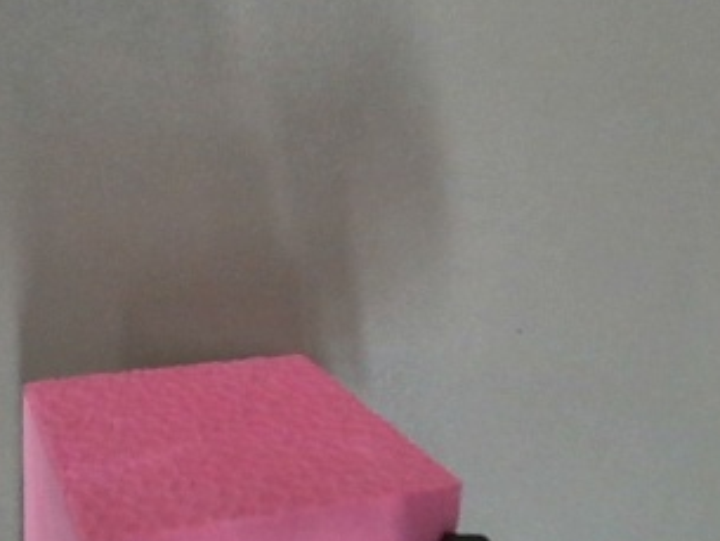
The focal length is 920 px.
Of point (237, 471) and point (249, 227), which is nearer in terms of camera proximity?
point (237, 471)

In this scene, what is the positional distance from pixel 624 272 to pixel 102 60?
0.384 feet

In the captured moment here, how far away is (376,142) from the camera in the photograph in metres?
0.186

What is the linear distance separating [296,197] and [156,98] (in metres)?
0.034

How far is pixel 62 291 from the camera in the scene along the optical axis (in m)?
0.179

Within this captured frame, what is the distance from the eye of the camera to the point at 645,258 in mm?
204

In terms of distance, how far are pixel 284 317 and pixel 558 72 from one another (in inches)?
2.93

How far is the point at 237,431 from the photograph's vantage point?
0.160 m

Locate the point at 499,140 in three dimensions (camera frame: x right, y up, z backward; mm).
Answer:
(28, 26, -191)

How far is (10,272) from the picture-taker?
17.6 centimetres

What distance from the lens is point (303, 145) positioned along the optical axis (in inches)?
7.19

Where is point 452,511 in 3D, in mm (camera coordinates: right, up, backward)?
(14, -38, -150)

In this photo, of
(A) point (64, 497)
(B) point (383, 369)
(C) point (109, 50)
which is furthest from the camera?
(B) point (383, 369)

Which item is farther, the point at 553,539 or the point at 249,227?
the point at 553,539

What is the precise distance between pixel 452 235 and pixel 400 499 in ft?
0.218

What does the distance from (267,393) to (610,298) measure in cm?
7.8

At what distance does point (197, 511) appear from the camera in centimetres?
13.4

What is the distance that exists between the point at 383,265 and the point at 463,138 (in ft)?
0.100

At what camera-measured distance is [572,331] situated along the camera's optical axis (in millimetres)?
205

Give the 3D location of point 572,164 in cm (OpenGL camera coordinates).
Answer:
(4.3, 2.2, -19.6)

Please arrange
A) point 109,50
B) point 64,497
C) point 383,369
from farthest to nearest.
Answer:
point 383,369 > point 109,50 > point 64,497

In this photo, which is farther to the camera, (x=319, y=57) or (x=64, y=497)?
(x=319, y=57)

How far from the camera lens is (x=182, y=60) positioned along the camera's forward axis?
0.174 metres
